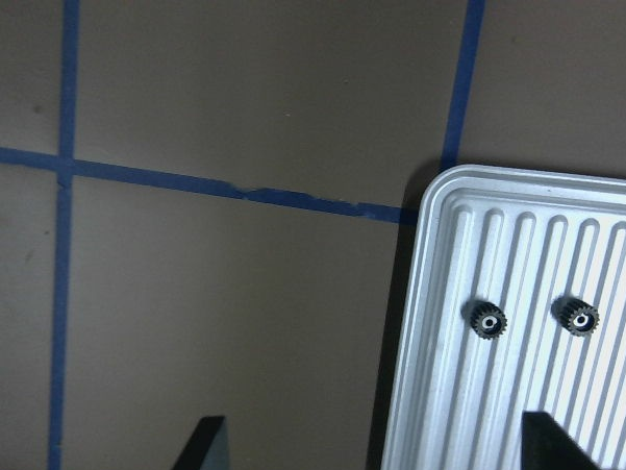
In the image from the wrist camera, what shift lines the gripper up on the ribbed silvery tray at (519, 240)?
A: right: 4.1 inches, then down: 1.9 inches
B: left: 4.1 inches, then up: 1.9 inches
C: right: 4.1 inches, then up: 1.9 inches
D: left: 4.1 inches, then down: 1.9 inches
C
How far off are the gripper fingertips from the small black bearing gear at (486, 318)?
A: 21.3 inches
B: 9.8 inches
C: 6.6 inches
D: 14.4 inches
C
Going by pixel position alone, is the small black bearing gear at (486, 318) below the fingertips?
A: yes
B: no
B
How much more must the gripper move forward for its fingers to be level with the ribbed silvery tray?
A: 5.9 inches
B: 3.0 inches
A
